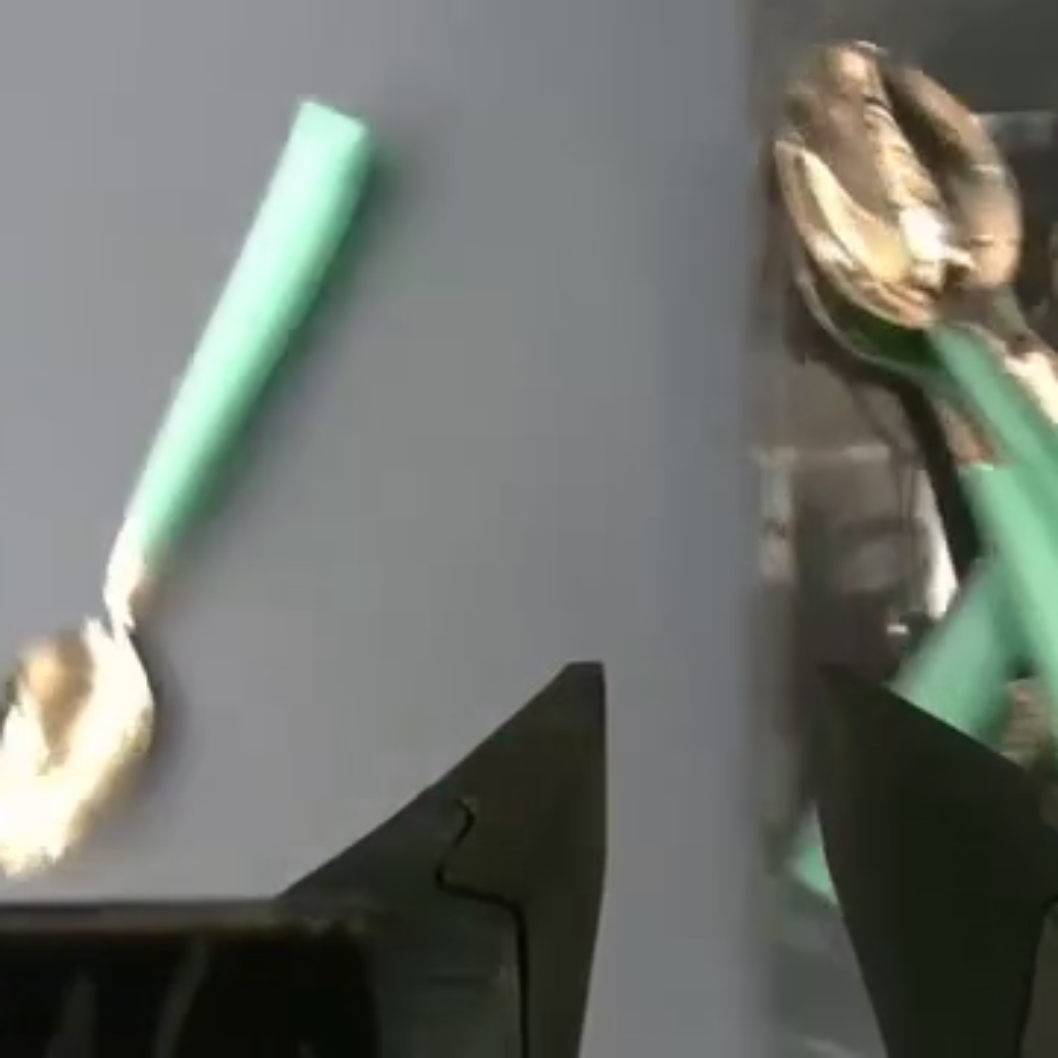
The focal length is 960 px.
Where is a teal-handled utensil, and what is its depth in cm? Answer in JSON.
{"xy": [60, 739], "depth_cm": 22.7}
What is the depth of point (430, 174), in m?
0.23
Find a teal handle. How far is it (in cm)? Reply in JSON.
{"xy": [312, 192], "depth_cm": 22.0}
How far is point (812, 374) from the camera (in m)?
0.22
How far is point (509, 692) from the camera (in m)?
0.23
